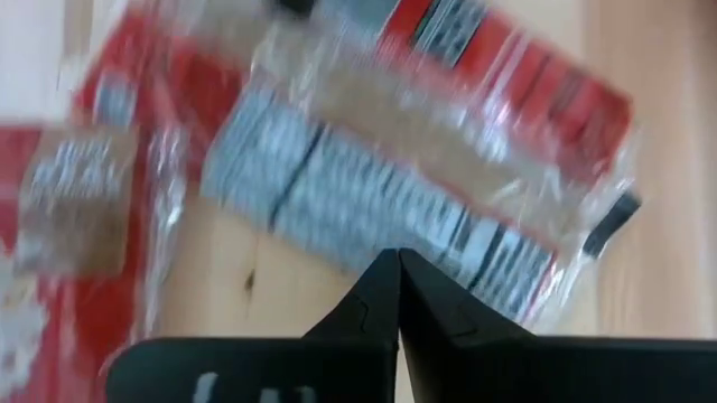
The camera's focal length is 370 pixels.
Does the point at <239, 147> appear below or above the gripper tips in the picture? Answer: Above.
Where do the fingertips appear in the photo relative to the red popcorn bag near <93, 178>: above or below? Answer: Below.
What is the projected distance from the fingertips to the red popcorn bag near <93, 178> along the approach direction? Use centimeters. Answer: Around 2.2 cm.
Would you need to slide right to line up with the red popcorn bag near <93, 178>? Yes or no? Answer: No.
